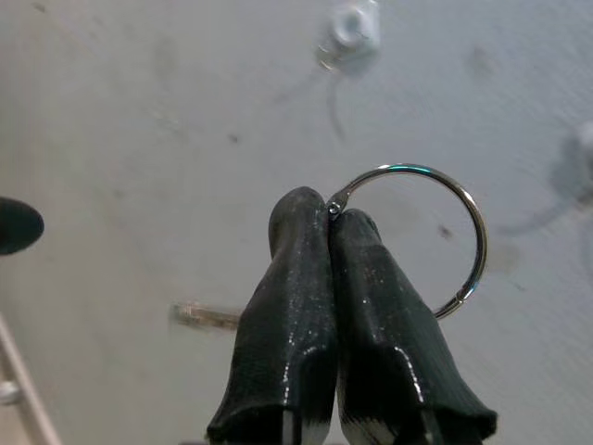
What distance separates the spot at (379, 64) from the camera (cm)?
Roughly 31.4 centimeters.
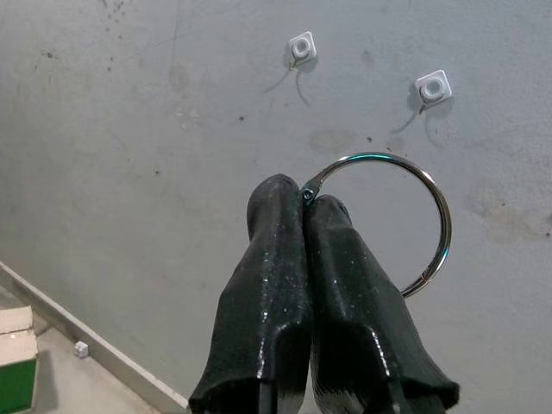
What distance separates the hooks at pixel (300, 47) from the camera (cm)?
Roughly 56.9 centimeters.
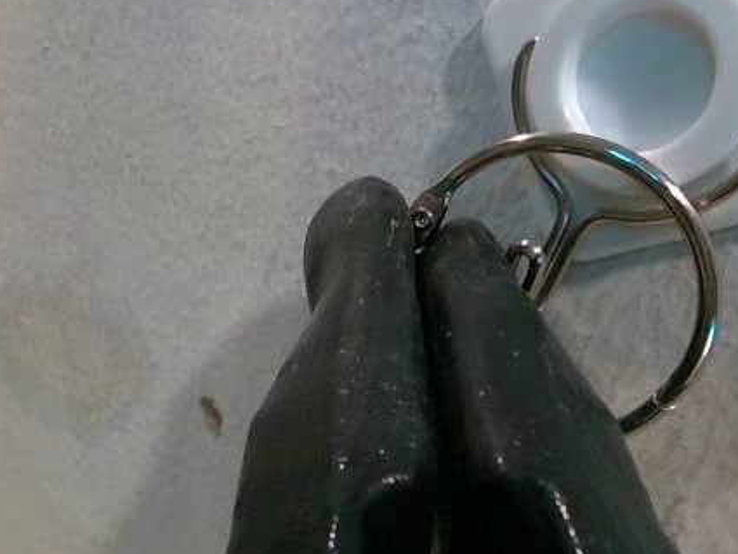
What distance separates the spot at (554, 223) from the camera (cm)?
Roughly 9.7 centimeters.
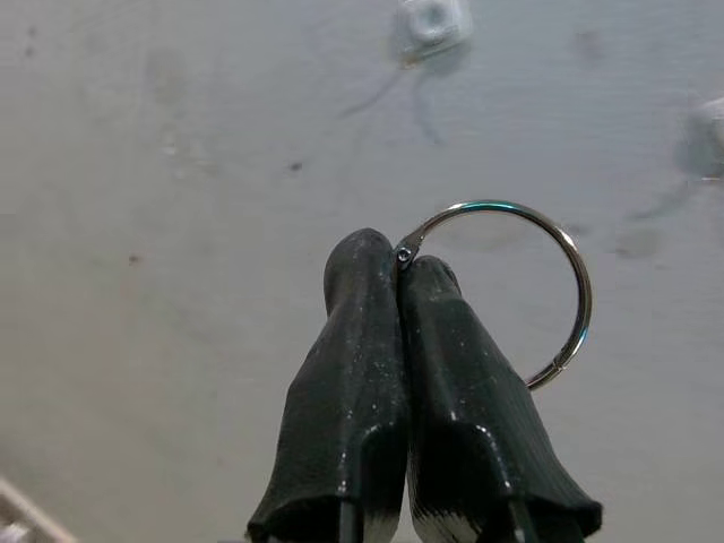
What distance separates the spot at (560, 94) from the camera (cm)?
Roughly 31.6 centimeters.
